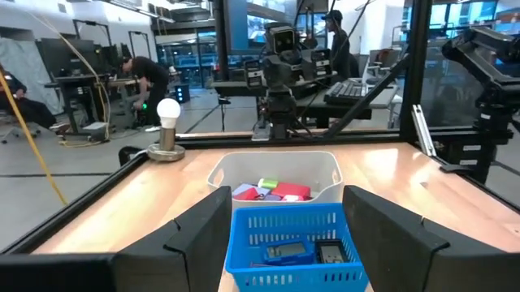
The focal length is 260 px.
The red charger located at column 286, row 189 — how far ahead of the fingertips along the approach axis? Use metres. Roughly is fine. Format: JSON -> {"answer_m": 0.30}
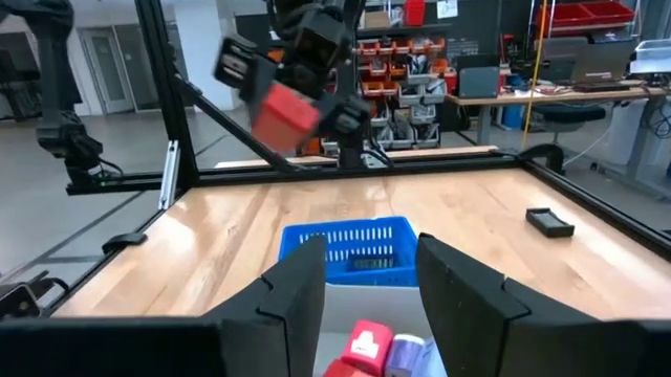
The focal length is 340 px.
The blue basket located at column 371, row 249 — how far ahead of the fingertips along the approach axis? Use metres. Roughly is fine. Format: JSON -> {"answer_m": 0.27}
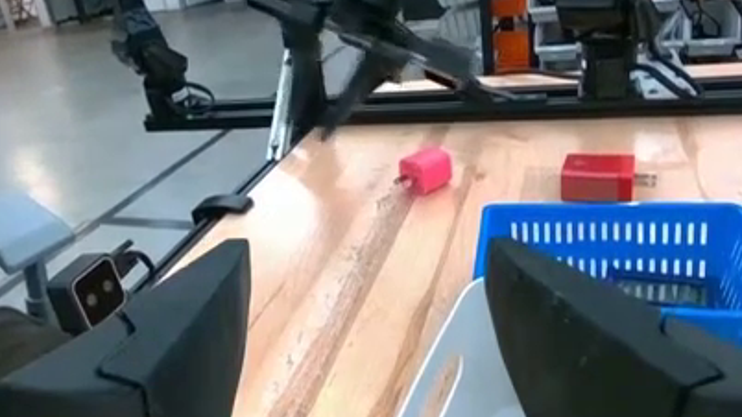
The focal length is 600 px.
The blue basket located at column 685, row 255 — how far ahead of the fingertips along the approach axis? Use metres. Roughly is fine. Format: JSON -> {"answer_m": 0.22}
